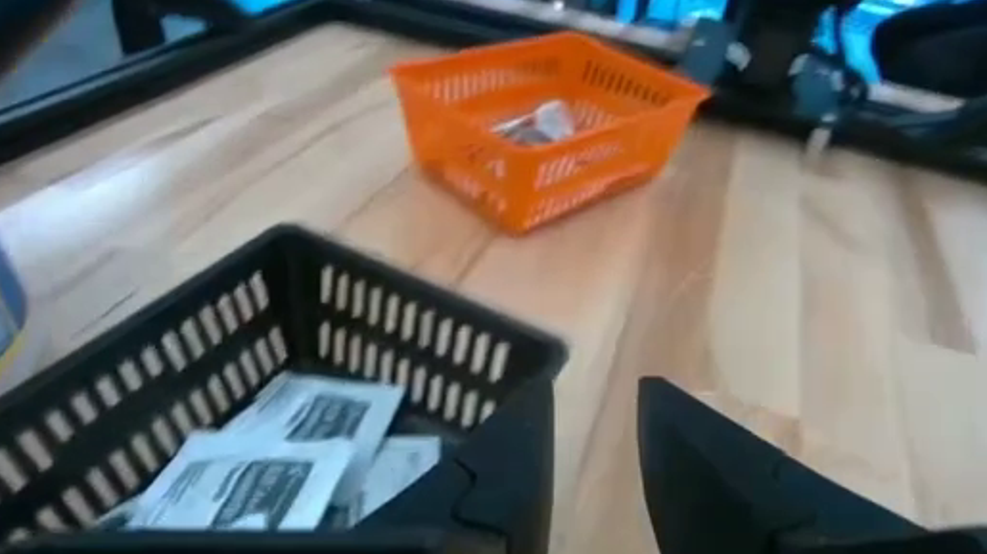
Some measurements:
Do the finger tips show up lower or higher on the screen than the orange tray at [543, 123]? lower
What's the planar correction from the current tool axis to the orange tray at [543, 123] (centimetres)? left by 1 cm / up by 3 cm
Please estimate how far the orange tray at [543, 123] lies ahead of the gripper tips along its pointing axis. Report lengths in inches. 12 in
